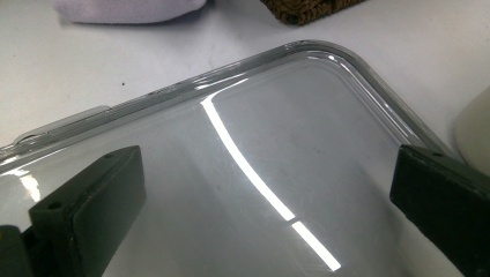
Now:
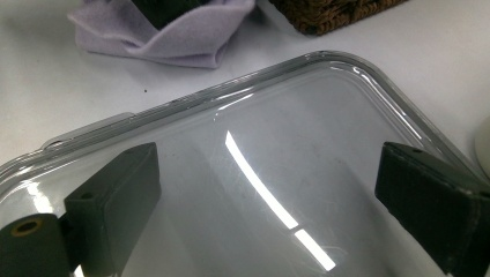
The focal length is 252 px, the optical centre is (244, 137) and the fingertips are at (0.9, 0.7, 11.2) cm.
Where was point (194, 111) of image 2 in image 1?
[172, 103]
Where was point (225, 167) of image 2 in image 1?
[211, 161]
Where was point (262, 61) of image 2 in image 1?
[242, 51]
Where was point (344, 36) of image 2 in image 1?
[327, 25]
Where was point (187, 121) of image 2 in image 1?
[165, 113]
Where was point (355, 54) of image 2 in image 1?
[338, 44]
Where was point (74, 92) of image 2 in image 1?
[50, 86]
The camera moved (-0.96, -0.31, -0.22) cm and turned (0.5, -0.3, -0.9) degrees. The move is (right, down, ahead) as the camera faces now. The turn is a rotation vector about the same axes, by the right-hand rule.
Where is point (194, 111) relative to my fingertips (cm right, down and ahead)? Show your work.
Match in image 1: (172, 103)
Lens distortion: small
Without the rotation = (172, 103) rotated by (-0.5, 0.3, 0.9) degrees = (174, 104)
Parallax in x = 174 − 194 = -20 px
Pixels from centre = 174 − 244 = -70 px
Depth = (focal length × move right − pixels from centre × move ahead) ÷ parallax = (252 × (-0.96) − (-70) × (-0.22)) ÷ (-20) = (-241.92 − 15.4) ÷ (-20) = -257.32 ÷ (-20) = 12.9 cm
Right of the camera = (x − centre x) × depth ÷ focal length = (194 − 244) × 12.9 ÷ 252 = -2.6 cm
Down from the camera = (y − centre y) × depth ÷ focal length = (111 − 137) × 12.9 ÷ 252 = -1.3 cm
From the fingertips = (right, down, depth) − fingertips = (-2.6, -1.3, 12.9) − (0.9, 0.7, 11.2) = (-3.5, -2.0, 1.7) cm
Between the fingers? no
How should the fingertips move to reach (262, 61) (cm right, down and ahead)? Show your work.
Match in image 1: (242, 51)
Lens distortion: small
Without the rotation = (242, 51) rotated by (-0.5, 0.3, 0.9) degrees = (245, 53)
Parallax in x = 245 − 262 = -17 px
Pixels from centre = 245 − 244 = 1 px
Depth = (focal length × move right − pixels from centre × move ahead) ÷ parallax = (252 × (-0.96) − 1 × (-0.22)) ÷ (-17) = (-241.92 − (-0.22)) ÷ (-17) = -241.7 ÷ (-17) = 14.2 cm
Right of the camera = (x − centre x) × depth ÷ focal length = (262 − 244) × 14.2 ÷ 252 = 1.0 cm
Down from the camera = (y − centre y) × depth ÷ focal length = (61 − 137) × 14.2 ÷ 252 = -4.3 cm
From the fingertips = (right, down, depth) − fingertips = (1.0, -4.3, 14.2) − (0.9, 0.7, 11.2) = (0.1, -5.0, 3.0) cm
Between the fingers? no
